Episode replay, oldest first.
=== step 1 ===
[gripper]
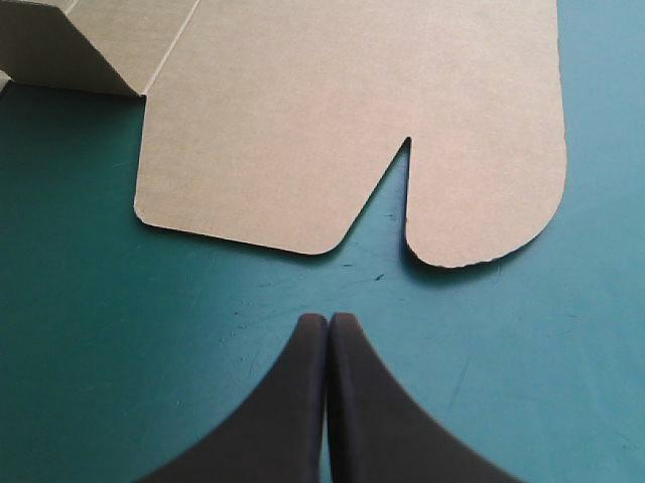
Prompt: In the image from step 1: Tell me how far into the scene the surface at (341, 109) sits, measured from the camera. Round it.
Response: 31 cm

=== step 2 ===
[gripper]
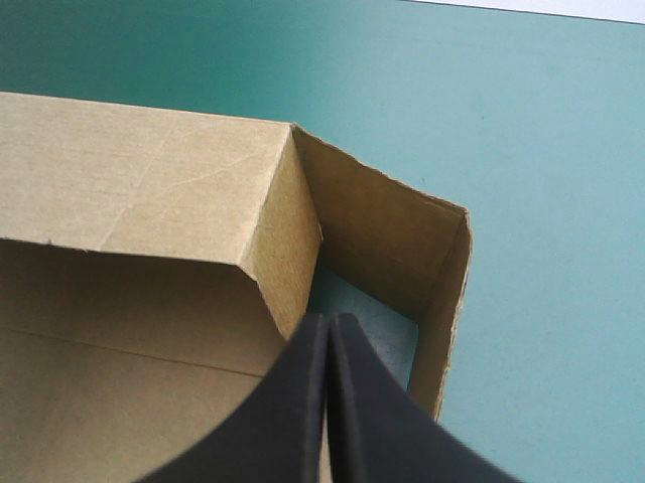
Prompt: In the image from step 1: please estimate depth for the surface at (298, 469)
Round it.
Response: 6 cm

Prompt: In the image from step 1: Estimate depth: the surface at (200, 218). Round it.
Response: 28 cm

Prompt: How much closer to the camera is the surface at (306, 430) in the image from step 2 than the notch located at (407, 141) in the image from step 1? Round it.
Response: 22 cm

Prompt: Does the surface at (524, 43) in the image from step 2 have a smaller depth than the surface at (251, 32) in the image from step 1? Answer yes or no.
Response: no

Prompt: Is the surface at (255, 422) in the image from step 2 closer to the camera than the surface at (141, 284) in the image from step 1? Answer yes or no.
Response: yes

